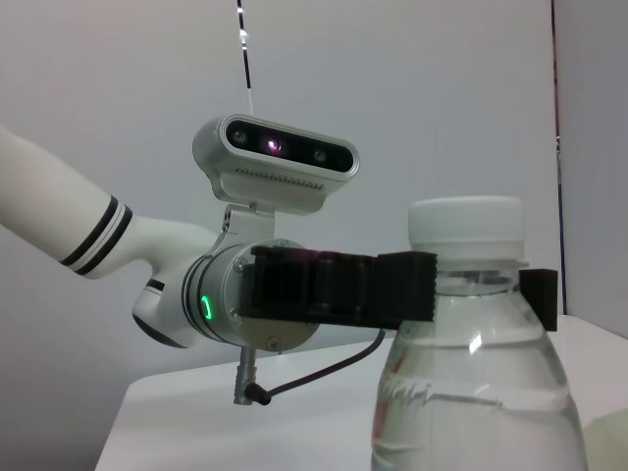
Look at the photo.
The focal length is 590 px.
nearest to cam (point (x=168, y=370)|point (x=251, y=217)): Point (x=251, y=217).
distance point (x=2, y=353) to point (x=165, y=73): 41.1 cm.
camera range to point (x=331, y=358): 75.7 cm.
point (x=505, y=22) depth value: 79.0 cm.
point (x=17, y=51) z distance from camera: 72.6 cm.
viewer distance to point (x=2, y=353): 76.1 cm.
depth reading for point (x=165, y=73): 75.0 cm.
